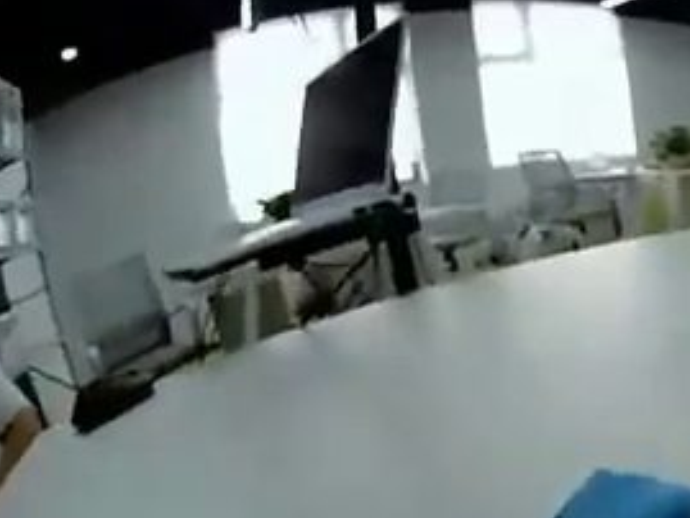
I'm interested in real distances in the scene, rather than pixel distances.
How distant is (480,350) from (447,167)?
177.35 inches

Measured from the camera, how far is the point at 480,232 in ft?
14.648

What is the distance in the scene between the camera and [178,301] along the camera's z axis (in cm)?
438.9

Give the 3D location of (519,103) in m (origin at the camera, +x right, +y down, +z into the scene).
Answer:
(1.481, -1.494, 4.769)

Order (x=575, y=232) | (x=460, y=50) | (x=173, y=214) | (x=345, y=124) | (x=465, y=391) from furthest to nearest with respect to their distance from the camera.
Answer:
(x=460, y=50), (x=173, y=214), (x=575, y=232), (x=345, y=124), (x=465, y=391)

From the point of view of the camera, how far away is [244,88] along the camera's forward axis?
173.53 inches

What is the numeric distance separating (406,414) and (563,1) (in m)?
5.549

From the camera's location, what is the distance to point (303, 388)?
398 millimetres

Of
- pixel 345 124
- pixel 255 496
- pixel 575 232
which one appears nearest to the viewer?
pixel 255 496

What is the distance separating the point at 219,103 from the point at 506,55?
2.561 m

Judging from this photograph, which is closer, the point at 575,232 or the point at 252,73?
the point at 575,232

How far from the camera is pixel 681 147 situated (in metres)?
3.425

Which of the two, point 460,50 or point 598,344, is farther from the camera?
point 460,50

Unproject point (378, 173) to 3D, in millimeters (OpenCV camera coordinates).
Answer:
(36, -105, 668)

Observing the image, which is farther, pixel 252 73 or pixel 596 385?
pixel 252 73

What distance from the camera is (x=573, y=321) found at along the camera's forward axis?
0.381 metres

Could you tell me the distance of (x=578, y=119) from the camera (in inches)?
189.05

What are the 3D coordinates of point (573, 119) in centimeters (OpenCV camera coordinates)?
(203.5, -142.4, 479.4)

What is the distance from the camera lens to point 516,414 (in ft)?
0.841

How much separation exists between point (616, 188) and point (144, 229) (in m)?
3.845

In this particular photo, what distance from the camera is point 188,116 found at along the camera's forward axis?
14.349 ft

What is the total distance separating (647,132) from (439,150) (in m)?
2.158

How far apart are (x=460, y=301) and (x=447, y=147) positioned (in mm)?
4384
